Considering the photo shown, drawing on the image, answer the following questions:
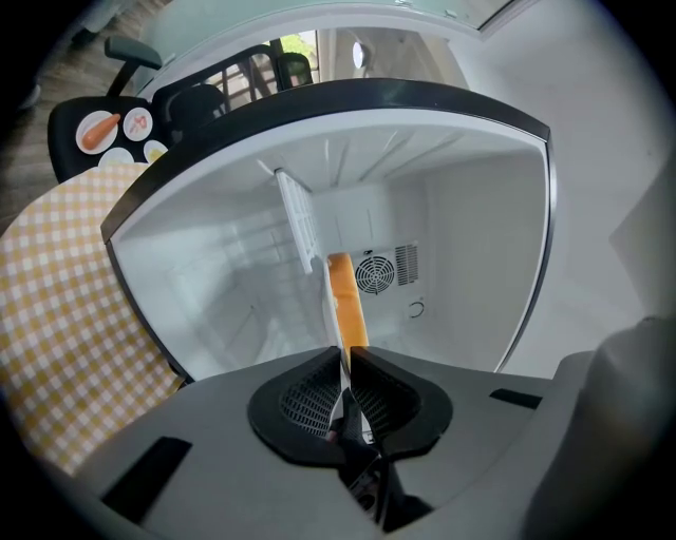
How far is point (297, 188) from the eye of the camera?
0.450ft

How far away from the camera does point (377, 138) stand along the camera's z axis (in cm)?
7.8

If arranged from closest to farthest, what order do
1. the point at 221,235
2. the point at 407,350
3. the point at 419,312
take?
1. the point at 221,235
2. the point at 407,350
3. the point at 419,312

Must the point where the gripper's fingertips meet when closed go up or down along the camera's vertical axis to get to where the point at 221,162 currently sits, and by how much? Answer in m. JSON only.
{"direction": "up", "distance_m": 0.110}

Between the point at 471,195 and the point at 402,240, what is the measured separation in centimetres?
14.7

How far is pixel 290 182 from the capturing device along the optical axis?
11.6 cm

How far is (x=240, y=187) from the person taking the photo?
103 mm

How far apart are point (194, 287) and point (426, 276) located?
0.410 metres

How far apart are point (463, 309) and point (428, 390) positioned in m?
0.261

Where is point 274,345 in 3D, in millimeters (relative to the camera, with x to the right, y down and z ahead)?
(-148, 167, 320)

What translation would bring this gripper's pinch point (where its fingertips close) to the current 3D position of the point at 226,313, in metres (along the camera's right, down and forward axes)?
(-0.187, 0.015, 0.105)

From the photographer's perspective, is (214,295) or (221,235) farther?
(221,235)

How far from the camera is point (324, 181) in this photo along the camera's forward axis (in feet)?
0.575

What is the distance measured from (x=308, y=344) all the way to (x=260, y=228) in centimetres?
29.1

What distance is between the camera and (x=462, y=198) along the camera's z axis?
18.4 cm

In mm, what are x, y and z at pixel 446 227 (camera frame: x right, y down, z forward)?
(180, -74, 240)

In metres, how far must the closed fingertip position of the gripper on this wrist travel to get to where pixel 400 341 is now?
0.295

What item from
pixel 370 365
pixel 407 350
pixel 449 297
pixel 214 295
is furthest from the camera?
pixel 407 350

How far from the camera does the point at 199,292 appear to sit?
0.170 m

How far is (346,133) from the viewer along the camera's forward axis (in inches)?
2.66

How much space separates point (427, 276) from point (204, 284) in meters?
0.405

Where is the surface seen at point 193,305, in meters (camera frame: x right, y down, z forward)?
(-0.187, 0.045, 0.158)

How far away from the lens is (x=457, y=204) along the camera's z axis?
7.73 inches

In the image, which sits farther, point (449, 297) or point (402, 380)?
point (449, 297)

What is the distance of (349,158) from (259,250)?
9.48 inches

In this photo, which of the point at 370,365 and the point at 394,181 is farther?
the point at 394,181

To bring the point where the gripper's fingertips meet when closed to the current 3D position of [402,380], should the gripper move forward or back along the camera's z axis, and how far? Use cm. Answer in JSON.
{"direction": "back", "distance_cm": 4.9}
